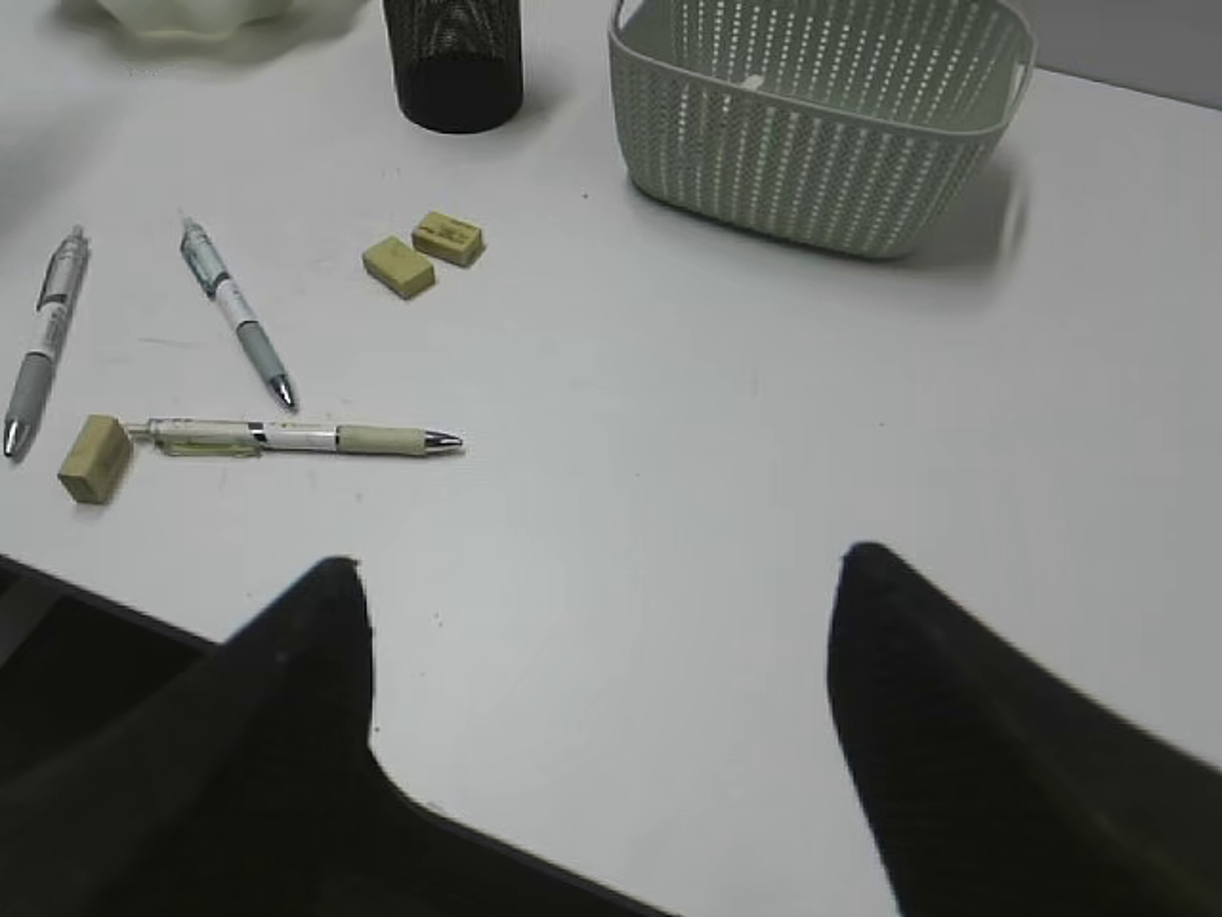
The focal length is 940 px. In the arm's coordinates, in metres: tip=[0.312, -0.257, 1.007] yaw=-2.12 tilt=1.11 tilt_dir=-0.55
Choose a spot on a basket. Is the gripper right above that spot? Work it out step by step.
Basket: pixel (812, 123)
Going straight down, the gripper lands: below the image
Offset right in the image ~ 0.105 m
Offset up in the image ~ 0.334 m
Image right, in the arm's axes = (cos(yaw), sin(yaw)) = (cos(-2.12), sin(-2.12)) = (-0.522, -0.853)
Image up, in the arm's axes = (-sin(yaw), cos(yaw)) = (0.853, -0.522)
Move = offset right * image right + offset up * image up = 0.105 * (-0.522, -0.853) + 0.334 * (0.853, -0.522) = (0.230, -0.264) m
Target = tip + move = (0.312, -0.257) + (0.230, -0.264) = (0.542, -0.521) m
Length of the move = sqrt(0.230**2 + (-0.264)**2) = 0.350 m
Lined up (within 0.02 m)? 0.350 >= 0.02, so no
